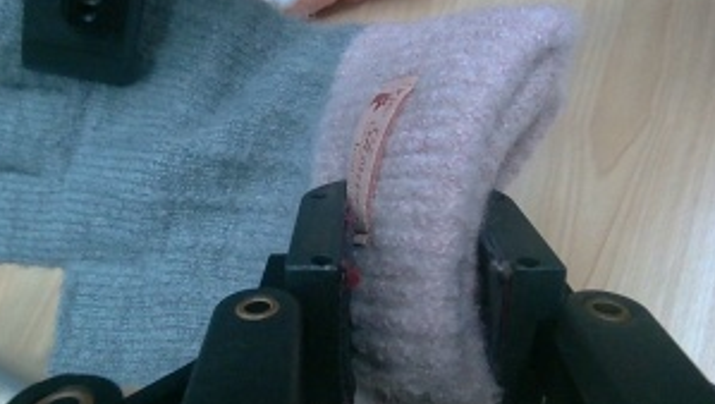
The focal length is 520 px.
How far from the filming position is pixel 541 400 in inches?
3.09

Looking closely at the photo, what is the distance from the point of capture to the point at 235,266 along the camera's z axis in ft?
0.43

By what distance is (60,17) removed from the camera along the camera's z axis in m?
0.10

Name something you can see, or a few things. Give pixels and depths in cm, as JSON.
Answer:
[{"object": "fuzzy pale-pink cuff", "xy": [445, 125], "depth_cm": 9.7}, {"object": "glove", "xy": [187, 137], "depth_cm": 13.0}]

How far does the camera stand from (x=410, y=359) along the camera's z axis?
0.09m

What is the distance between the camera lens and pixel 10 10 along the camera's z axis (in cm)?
11.5

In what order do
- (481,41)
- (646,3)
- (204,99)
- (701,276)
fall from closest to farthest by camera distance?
(481,41)
(204,99)
(701,276)
(646,3)

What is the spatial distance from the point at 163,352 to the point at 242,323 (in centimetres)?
7.6

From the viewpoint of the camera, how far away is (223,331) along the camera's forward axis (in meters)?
0.07

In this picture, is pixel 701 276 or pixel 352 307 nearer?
pixel 352 307

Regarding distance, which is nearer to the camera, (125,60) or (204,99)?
(125,60)

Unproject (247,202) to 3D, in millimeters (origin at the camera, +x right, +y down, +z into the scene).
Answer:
(-28, 0, 133)

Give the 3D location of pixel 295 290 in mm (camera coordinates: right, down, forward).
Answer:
(-9, 13, 75)

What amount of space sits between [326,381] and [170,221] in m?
0.07

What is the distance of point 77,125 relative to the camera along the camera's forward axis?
0.13m

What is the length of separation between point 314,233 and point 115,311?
0.242 feet

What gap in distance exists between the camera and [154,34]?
12.9cm

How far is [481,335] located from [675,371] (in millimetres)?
33
